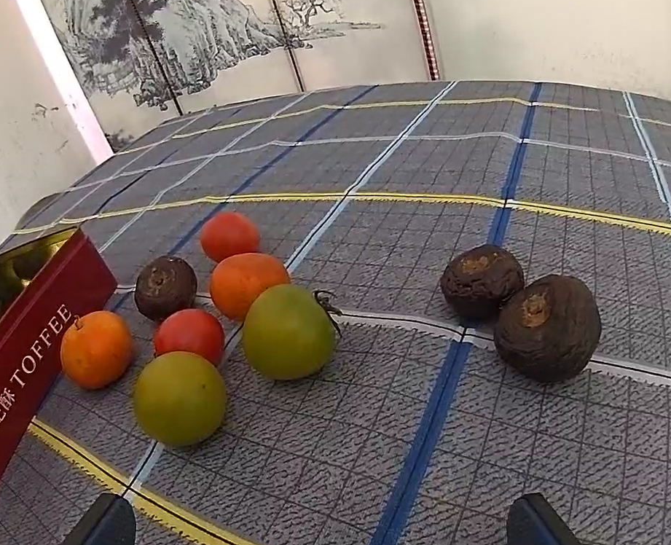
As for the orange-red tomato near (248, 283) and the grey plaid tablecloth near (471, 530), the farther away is the orange-red tomato.
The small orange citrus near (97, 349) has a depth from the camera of 19.1 centimeters.
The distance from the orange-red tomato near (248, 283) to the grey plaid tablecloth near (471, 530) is 13.5 centimeters.
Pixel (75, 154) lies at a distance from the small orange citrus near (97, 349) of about 185.9 centimeters.
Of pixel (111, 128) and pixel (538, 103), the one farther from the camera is pixel (111, 128).
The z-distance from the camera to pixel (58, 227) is 46.7 centimeters.
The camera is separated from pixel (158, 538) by 12.8 centimeters.
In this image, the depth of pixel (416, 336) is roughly 17.7 centimeters.
